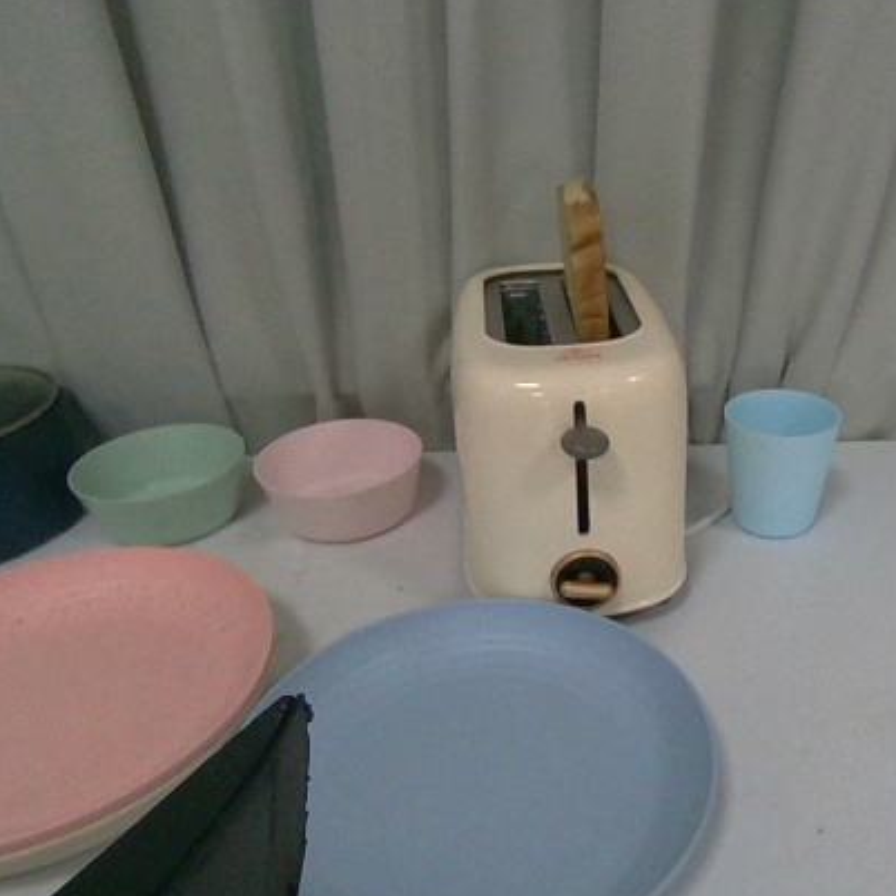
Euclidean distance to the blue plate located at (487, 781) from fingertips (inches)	13.7
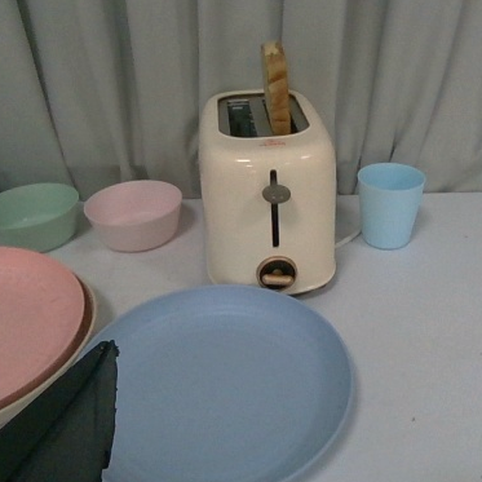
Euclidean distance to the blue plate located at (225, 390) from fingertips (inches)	13.6
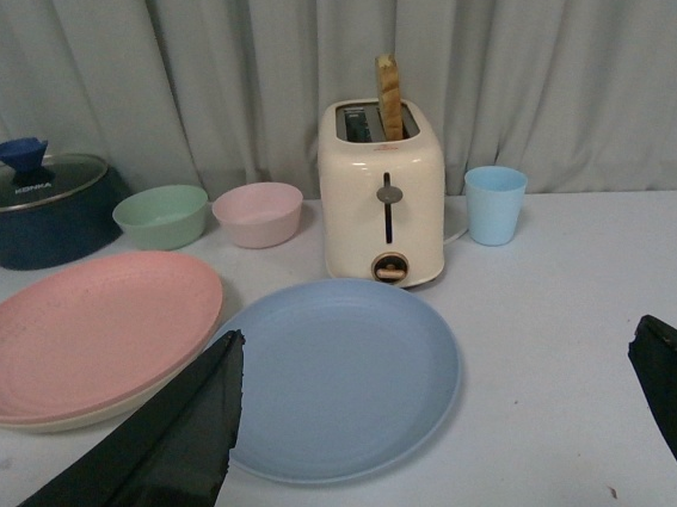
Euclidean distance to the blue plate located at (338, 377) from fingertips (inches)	13.7
